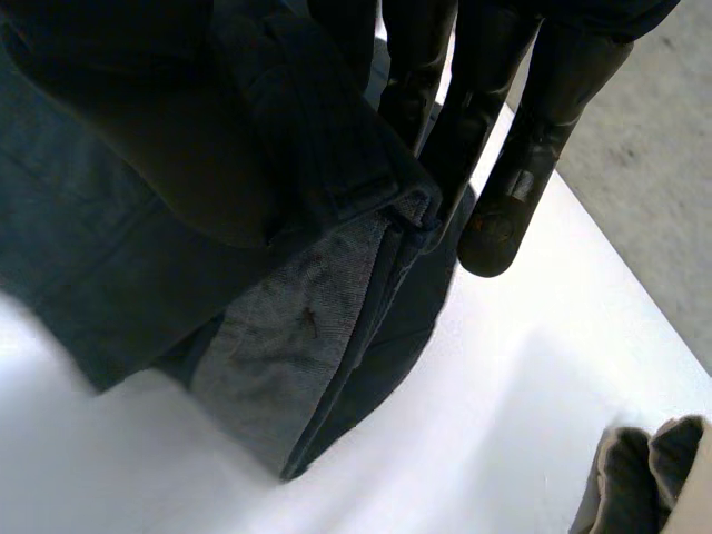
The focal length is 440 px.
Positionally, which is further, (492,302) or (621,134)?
(621,134)

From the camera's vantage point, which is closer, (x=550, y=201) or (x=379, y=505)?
(x=379, y=505)

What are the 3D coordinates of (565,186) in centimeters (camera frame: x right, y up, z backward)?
(27.6, 9.9, -56.3)

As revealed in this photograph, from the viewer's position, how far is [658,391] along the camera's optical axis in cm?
42.1

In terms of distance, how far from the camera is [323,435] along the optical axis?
0.21 metres

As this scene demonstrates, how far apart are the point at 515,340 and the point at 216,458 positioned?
0.23m

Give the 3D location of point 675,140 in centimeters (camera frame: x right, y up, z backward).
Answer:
(35.9, 13.6, -48.1)

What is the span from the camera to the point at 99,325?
6.63 inches

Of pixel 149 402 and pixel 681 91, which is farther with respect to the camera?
pixel 681 91

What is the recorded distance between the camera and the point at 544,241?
444 millimetres

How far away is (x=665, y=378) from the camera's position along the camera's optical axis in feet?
1.46

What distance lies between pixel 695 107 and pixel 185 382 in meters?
0.56

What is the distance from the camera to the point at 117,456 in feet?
0.54

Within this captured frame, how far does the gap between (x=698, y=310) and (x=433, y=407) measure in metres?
0.44

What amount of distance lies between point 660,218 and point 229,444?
542 mm

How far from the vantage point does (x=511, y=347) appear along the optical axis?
324 millimetres

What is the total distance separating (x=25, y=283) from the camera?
172 mm
